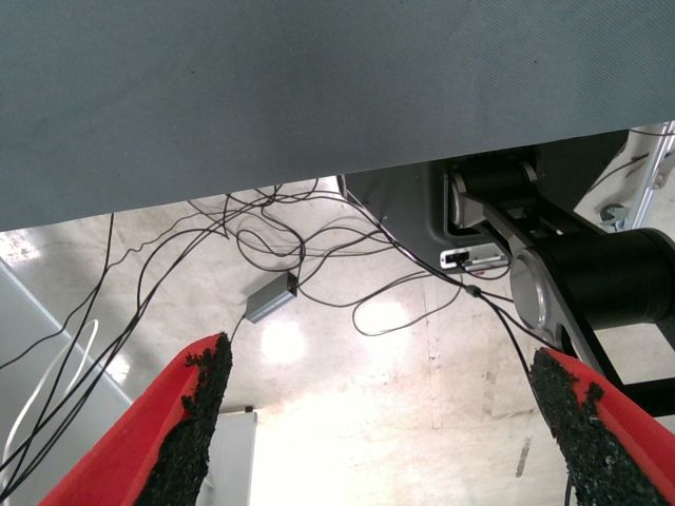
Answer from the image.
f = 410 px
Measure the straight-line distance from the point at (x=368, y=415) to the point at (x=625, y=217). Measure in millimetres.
Roughly 1477 millimetres.

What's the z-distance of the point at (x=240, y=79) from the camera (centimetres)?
About 18.6 centimetres.

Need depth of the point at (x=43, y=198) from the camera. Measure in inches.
About 8.5 inches.

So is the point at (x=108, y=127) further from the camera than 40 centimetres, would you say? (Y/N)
N

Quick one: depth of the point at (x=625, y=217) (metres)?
1.325 metres, roughly.

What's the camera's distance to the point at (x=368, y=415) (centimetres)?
212.6 centimetres from the camera.

